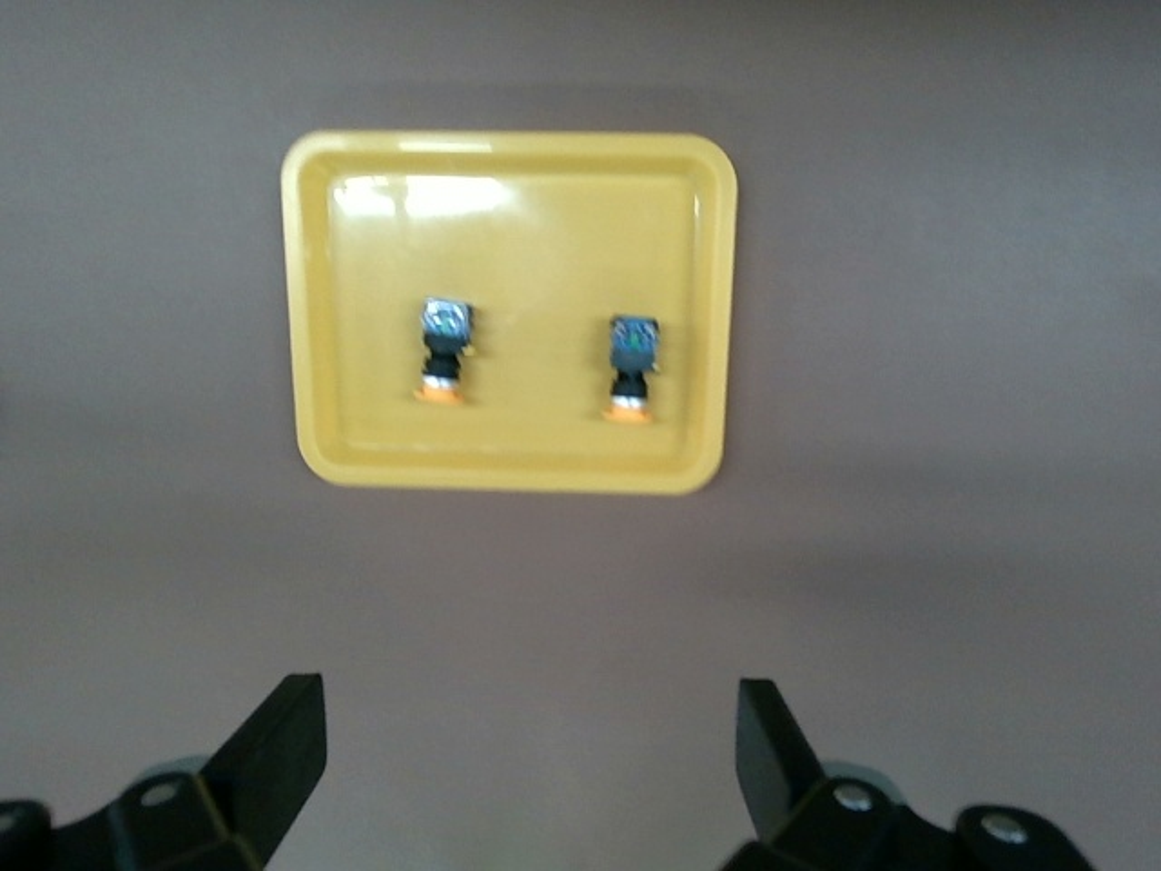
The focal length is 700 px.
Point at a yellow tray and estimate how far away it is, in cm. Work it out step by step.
Location: (563, 231)
Edges: (290, 308), (728, 314)
Size in the image = √((728 − 290)² + (314 − 308)²) = 438 px
Physical size ≈ 33.2 cm
Distance from the camera = focal length × physical size ÷ size in the image = 700 × 33.2 ÷ 438 = 53.1 cm
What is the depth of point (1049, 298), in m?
0.54
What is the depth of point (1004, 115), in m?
0.51
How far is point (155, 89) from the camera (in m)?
0.53
